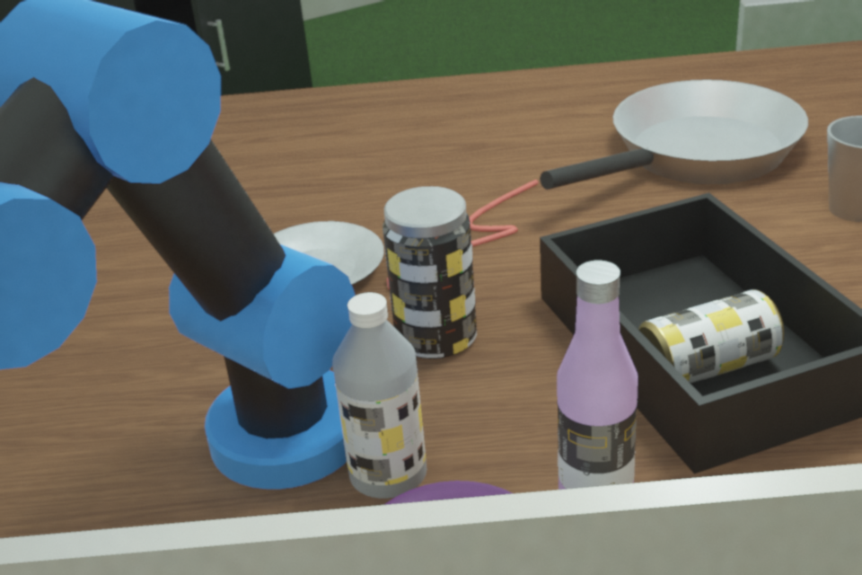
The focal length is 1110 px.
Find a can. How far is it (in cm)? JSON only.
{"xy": [718, 335], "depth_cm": 100.3}
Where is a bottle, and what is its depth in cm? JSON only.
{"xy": [596, 389], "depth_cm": 81.2}
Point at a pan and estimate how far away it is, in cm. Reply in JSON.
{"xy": [697, 134], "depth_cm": 146.8}
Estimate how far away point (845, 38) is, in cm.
279.8
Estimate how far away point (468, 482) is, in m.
0.927
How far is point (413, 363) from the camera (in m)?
0.895
